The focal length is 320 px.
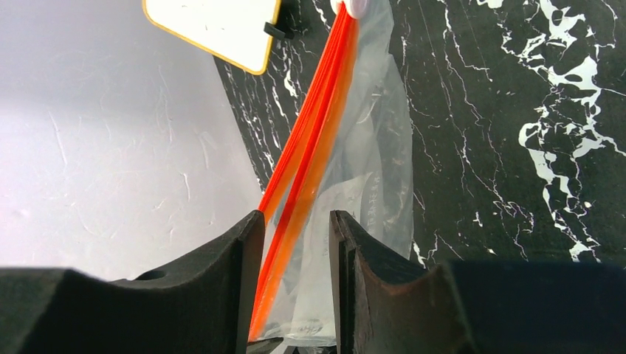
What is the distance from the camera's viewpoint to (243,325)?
0.10 metres

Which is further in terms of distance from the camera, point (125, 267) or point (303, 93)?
point (125, 267)

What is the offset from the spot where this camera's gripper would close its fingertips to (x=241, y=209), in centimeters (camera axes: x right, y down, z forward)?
(-15.8, 5.1, 59.3)

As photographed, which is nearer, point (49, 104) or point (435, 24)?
point (435, 24)

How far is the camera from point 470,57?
0.27m

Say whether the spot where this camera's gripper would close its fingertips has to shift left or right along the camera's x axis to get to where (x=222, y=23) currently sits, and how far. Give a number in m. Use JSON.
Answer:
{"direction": "left", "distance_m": 0.122}

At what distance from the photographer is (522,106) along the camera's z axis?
250 mm

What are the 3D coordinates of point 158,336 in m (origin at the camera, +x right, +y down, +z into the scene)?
(-0.025, 0.026, 0.052)

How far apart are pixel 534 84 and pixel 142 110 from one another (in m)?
0.66

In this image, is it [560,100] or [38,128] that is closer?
[560,100]

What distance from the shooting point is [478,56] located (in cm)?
26.3

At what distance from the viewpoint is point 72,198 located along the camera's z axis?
57.7 cm

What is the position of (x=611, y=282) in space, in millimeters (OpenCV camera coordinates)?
(31, 11, 33)

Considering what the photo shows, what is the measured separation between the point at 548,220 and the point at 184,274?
0.29 meters

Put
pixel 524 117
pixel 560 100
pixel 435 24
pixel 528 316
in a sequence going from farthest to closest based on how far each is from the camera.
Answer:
pixel 435 24
pixel 524 117
pixel 560 100
pixel 528 316

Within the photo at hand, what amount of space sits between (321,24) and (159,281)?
39.7cm

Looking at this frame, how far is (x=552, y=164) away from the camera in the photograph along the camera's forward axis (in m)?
0.25

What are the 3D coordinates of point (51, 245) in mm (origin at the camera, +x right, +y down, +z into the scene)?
(-462, 115, 557)

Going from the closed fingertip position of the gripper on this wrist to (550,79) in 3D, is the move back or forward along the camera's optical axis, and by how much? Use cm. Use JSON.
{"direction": "forward", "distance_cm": 8.0}

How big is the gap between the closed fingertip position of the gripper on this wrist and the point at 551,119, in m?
0.21

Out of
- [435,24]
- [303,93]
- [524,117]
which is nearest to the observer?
[524,117]

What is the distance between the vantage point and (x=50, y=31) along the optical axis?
1.887 feet

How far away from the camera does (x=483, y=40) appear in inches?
10.06

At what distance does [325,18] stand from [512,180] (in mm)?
278

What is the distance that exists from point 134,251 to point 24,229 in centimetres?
17.4

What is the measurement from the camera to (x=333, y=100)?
0.14 metres

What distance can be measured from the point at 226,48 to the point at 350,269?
475mm
